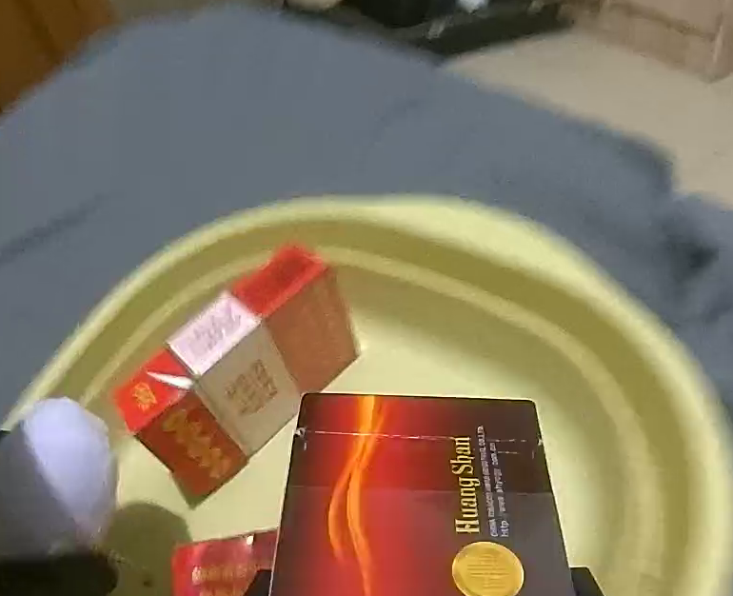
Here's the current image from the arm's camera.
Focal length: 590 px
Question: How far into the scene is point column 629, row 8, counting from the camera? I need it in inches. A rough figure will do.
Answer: 55

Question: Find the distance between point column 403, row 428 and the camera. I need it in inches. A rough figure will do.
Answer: 5

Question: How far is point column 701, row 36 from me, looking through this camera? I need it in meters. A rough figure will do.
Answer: 1.28

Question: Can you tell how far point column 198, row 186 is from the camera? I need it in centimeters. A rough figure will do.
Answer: 36

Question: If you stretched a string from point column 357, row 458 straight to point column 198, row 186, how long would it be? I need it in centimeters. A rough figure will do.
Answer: 29

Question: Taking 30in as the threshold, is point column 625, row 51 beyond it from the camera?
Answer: yep

